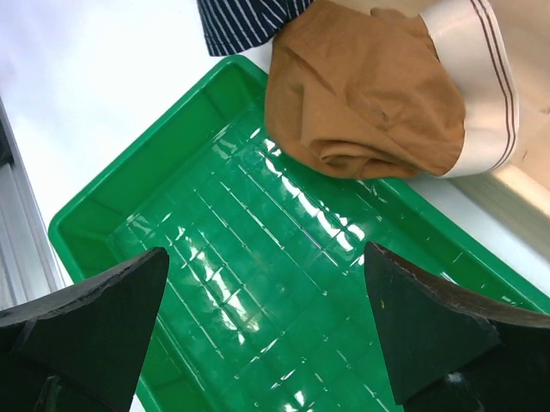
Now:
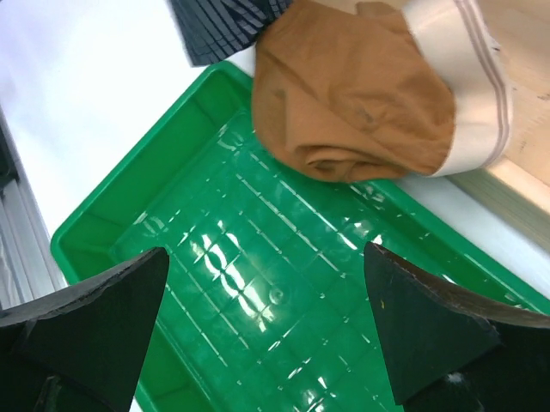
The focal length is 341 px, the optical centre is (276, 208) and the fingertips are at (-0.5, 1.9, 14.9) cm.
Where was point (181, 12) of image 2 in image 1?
[208, 0]
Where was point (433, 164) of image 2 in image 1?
[445, 165]
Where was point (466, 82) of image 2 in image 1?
[477, 89]
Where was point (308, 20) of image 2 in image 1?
[328, 19]
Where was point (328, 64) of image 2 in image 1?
[346, 64]
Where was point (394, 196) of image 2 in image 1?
[404, 195]
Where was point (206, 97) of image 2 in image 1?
[217, 90]
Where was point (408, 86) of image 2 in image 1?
[424, 88]
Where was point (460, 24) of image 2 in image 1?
[478, 31]
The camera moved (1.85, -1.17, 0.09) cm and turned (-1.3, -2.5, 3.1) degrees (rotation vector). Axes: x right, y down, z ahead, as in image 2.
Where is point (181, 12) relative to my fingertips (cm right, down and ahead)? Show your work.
Match in image 1: (208, 0)
Lens distortion: small
Corrected for the turn = (208, 0) rotated by (1.3, 2.5, -3.1) degrees = (211, -5)
Disparity in x = 211 - 181 = 30 px
Pixels from centre = 211 - 276 = -65 px
Depth = (focal length * move right - pixels from centre * move ahead) / disparity = (341 * 1.85 - (-65) * 0.09) / 30 = (630.85 - (-5.85)) / 30 = 636.7 / 30 = 21.2 cm
Right of the camera ≈ -6.0 cm
Down from the camera ≈ -12.4 cm
Offset = (right, down, depth) - fingertips = (-6.0, -12.4, 21.2) - (-0.5, 1.9, 14.9) = (-5.5, -14.3, 6.3) cm
Between the fingers? no
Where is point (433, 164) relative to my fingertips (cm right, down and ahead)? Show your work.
Match in image 1: (445, 165)
Lens distortion: small
Corrected for the turn = (445, 165) rotated by (1.3, 2.5, -3.1) degrees = (462, 146)
Disparity in x = 462 - 433 = 29 px
Pixels from centre = 462 - 276 = 186 px
Depth = (focal length * move right - pixels from centre * move ahead) / disparity = (341 * 1.85 - 186 * 0.09) / 29 = (630.85 - 16.74) / 29 = 614.11 / 29 = 21.2 cm
Right of the camera = (x - centre x) * depth / focal length = (433 - 276) * 21.2 / 341 = 9.8 cm
Down from the camera = (y - centre y) * depth / focal length = (164 - 208) * 21.2 / 341 = -2.7 cm
Offset = (right, down, depth) - fingertips = (9.8, -2.7, 21.2) - (-0.5, 1.9, 14.9) = (10.3, -4.6, 6.3) cm
Between the fingers? no
